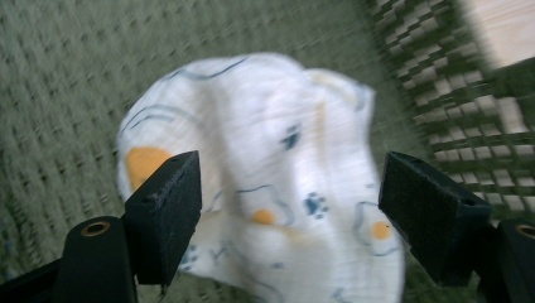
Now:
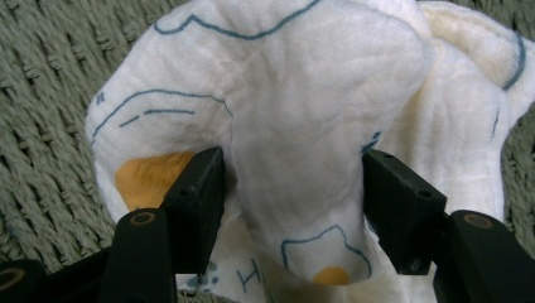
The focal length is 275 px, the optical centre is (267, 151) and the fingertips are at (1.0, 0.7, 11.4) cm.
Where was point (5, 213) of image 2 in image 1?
[35, 221]
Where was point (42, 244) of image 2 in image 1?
[57, 246]
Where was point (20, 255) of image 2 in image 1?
[39, 258]
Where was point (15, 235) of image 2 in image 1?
[38, 241]
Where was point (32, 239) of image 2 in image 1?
[51, 242]
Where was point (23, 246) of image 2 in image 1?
[43, 250]
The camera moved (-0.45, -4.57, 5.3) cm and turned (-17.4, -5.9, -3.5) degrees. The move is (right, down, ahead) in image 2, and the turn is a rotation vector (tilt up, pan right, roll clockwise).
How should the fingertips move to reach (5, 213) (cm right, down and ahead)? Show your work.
Same point in image 1: (35, 221)
Lens distortion: small
Corrected for the turn = (35, 221) rotated by (17.4, 5.9, 3.5) degrees = (83, 122)
Shift in y = 122 - 213 = -91 px
Pixels from centre = 122 - 151 = -29 px
Depth = (focal length * move down - pixels from centre * move ahead) / shift = (275 * (-4.57) - (-29) * 5.3) / (-91) = (-1256.75 - (-153.7)) / (-91) = -1103.05 / (-91) = 12.1 cm
Right of the camera = (x - centre x) * depth / focal length = (5 - 267) * 12.1 / 275 = -11.5 cm
Down from the camera = (y - centre y) * depth / focal length = (213 - 151) * 12.1 / 275 = 2.7 cm
From the fingertips = (right, down, depth) - fingertips = (-11.5, 2.7, 12.1) - (1.0, 0.7, 11.4) = (-12.5, 2.0, 0.7) cm
Is that point where the fingertips would close? no
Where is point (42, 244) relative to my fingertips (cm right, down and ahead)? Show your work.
Same point in image 1: (57, 246)
Lens distortion: small
Corrected for the turn = (57, 246) rotated by (17.4, 5.9, 3.5) degrees = (105, 145)
Shift in y = 145 - 244 = -99 px
Pixels from centre = 145 - 151 = -6 px
Depth = (focal length * move down - pixels from centre * move ahead) / shift = (275 * (-4.57) - (-6) * 5.3) / (-99) = (-1256.75 - (-31.8)) / (-99) = -1224.95 / (-99) = 12.4 cm
Right of the camera ≈ -10.3 cm
Down from the camera ≈ 4.2 cm
From the fingertips = (right, down, depth) - fingertips = (-10.3, 4.2, 12.4) - (1.0, 0.7, 11.4) = (-11.3, 3.5, 1.0) cm
Is that point where the fingertips would close? no
